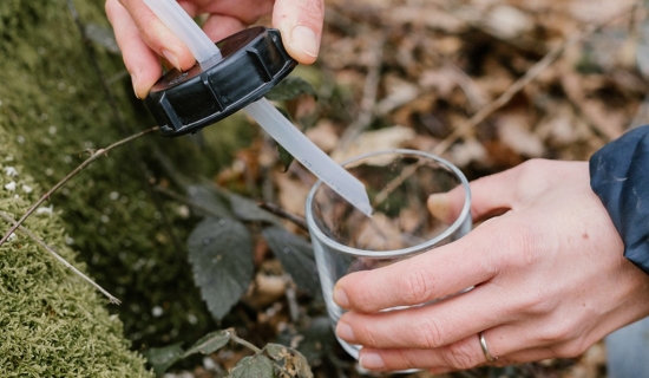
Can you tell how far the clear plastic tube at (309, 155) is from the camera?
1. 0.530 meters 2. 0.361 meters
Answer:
2. 0.361 meters
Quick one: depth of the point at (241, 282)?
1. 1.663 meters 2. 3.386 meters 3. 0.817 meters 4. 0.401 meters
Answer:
4. 0.401 meters
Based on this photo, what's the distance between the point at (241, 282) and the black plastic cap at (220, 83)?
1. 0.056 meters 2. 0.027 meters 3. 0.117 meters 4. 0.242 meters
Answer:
3. 0.117 meters
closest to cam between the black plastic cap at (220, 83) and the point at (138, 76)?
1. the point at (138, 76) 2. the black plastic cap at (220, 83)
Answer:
2. the black plastic cap at (220, 83)
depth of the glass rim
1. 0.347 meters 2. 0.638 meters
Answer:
1. 0.347 meters
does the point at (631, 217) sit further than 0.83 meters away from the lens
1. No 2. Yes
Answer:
1. No
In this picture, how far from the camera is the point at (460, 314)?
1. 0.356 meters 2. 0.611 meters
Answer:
1. 0.356 meters
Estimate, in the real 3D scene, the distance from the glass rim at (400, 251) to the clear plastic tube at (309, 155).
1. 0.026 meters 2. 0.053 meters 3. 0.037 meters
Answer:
2. 0.053 meters
